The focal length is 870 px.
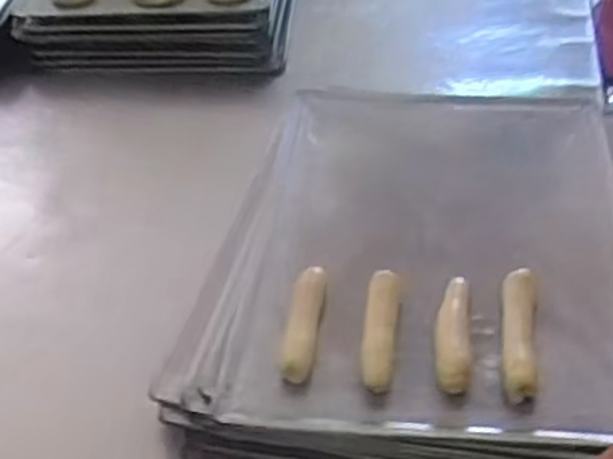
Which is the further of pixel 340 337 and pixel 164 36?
pixel 164 36

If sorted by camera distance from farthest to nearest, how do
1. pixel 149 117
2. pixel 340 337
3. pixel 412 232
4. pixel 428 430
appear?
pixel 149 117
pixel 412 232
pixel 340 337
pixel 428 430

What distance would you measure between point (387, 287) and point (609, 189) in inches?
10.32

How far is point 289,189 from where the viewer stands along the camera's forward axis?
829 millimetres

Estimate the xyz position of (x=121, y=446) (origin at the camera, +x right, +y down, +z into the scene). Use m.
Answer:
(-0.145, 0.171, 0.691)

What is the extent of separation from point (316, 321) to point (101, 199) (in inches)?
14.40

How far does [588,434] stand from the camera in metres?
0.608

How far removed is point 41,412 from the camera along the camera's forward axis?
27.88 inches

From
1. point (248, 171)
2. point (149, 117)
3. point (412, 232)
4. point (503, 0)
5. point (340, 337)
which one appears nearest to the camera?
point (340, 337)

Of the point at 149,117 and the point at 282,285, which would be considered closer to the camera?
the point at 282,285

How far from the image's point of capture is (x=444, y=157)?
858mm

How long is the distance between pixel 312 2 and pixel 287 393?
852 millimetres

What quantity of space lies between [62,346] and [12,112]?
45.0 centimetres

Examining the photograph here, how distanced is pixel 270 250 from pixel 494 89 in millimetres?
448

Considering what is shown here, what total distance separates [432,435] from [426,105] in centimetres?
44.5

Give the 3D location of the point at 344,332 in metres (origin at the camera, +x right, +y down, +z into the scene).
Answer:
(0.031, 0.082, 0.695)

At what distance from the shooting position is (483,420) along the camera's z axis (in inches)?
24.68

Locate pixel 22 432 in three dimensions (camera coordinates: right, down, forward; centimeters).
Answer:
(-22.6, 16.2, 69.9)

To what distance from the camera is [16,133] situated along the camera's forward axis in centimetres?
107.2

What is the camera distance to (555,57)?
1.165m

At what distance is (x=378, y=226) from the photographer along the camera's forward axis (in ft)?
2.574

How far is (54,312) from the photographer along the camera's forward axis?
789 millimetres

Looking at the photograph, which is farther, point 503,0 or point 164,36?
point 503,0
